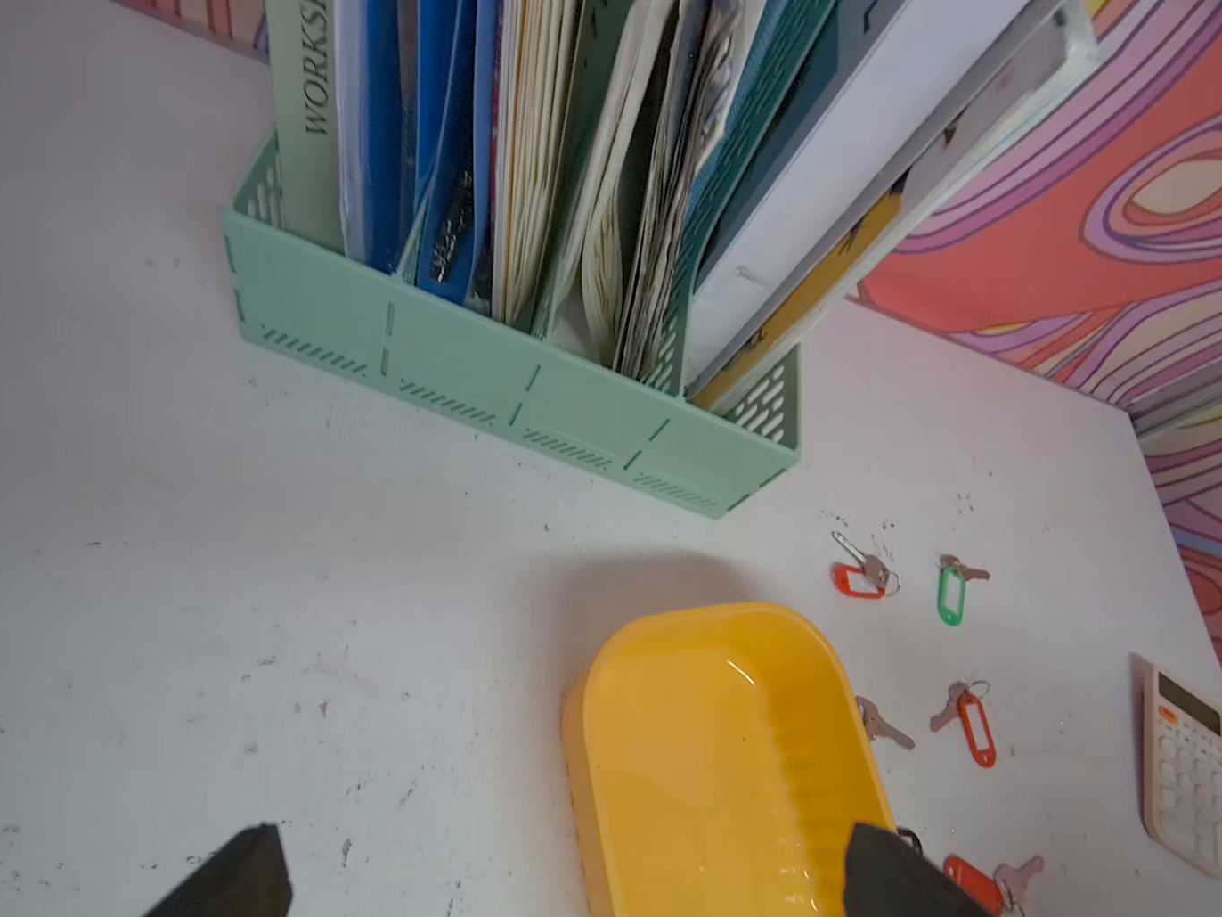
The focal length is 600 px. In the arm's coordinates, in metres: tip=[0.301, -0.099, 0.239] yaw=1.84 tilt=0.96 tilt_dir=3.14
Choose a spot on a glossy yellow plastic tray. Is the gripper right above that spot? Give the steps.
Glossy yellow plastic tray: pixel (727, 785)
Spot straight below the gripper: (395, 839)
Offset right in the image ≈ 0.187 m
Offset up in the image ≈ 0.024 m
Image right, in the arm's axes = (cos(yaw), sin(yaw)) = (cos(1.84), sin(1.84)) = (-0.266, 0.964)
Image up, in the arm's axes = (-sin(yaw), cos(yaw)) = (-0.964, -0.266)
Move = offset right * image right + offset up * image up = 0.187 * (-0.266, 0.964) + 0.024 * (-0.964, -0.266) = (-0.073, 0.174) m
Target = tip + move = (0.301, -0.099) + (-0.073, 0.174) = (0.228, 0.075) m
Distance to move = sqrt((-0.073)^2 + 0.174^2) = 0.189 m
Lined up (within 0.02 m)? 0.189 >= 0.02, so no
